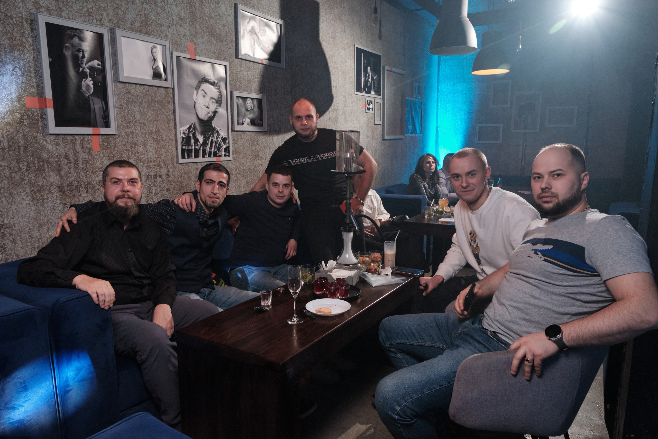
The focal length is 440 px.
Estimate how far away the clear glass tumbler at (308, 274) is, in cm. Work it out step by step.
Edge pixels: (307, 264), (307, 284)
Physical span across the view ≈ 10.2 cm
Span in the image = 284 − 264 = 20 px
Depth = focal length × physical span / span in the image = 440 × 10.2 / 20 = 224.4 cm
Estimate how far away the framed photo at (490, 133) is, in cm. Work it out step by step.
Edge pixels: (476, 133), (502, 133)
Physical span across the view ≈ 36.8 cm
Span in the image = 502 − 476 = 26 px
Depth = focal length × physical span / span in the image = 440 × 36.8 / 26 = 622.8 cm
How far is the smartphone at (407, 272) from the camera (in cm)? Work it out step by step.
Edge pixels: (392, 270), (423, 274)
Physical span across the view ≈ 17.5 cm
Span in the image = √((423 − 392)² + (274 − 270)²) = 31 px
Depth = focal length × physical span / span in the image = 440 × 17.5 / 31 = 248.4 cm
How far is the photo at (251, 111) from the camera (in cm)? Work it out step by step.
Edge pixels: (249, 92), (249, 131)
Physical span across the view ≈ 28.5 cm
Span in the image = 131 − 92 = 39 px
Depth = focal length × physical span / span in the image = 440 × 28.5 / 39 = 321.5 cm
